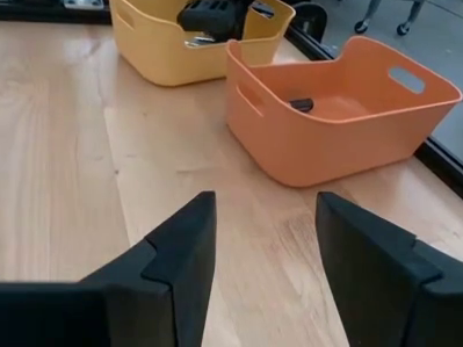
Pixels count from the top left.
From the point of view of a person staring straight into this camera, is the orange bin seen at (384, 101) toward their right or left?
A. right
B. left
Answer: B. left
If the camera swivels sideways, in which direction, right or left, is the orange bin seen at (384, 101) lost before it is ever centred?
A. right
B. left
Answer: B. left
